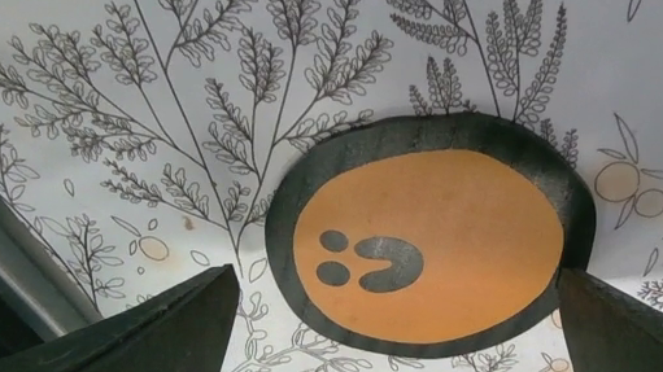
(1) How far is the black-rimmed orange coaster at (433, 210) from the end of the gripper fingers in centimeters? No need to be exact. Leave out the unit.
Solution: 2
